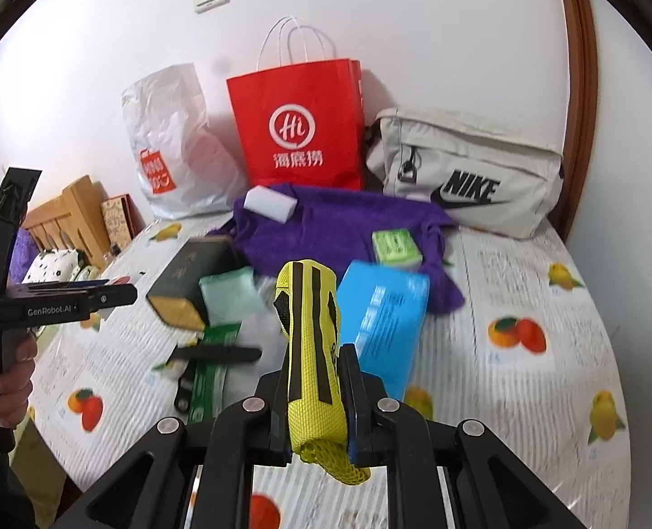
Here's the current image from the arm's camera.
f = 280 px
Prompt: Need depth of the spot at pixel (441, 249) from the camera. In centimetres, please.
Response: approx. 35.9 centimeters

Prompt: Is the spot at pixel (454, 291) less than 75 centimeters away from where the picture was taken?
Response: yes

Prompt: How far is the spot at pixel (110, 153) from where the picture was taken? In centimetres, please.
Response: approx. 67.1 centimeters

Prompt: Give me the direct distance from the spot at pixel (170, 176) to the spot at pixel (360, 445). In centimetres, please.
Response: approx. 55.4 centimeters

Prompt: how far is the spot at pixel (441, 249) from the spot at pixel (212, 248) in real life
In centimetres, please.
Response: approx. 30.6 centimeters

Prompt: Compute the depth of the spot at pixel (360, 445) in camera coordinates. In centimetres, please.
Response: approx. 6.1 centimeters

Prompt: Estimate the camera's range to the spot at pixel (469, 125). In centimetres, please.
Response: approx. 37.3 centimeters

